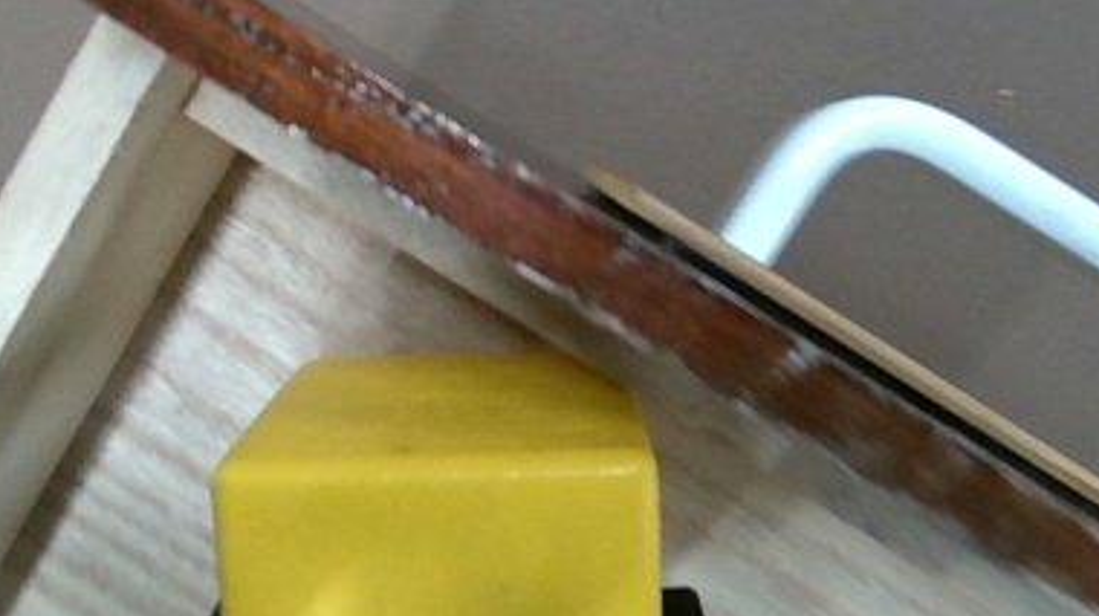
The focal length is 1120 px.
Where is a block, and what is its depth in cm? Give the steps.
Location: (441, 524)
Endpoints: (223, 614), (657, 605)
Size in the image = sqrt((657 - 223)^2 + (614 - 605)^2) = 434 px
Physical size ≈ 4.9 cm
Distance = focal length * physical size / size in the image = 1120 * 4.9 / 434 = 12.6 cm
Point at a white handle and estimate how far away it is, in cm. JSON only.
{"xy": [845, 128], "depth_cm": 15.1}
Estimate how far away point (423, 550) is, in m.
0.124
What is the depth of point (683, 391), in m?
0.180
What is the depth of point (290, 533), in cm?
12.5
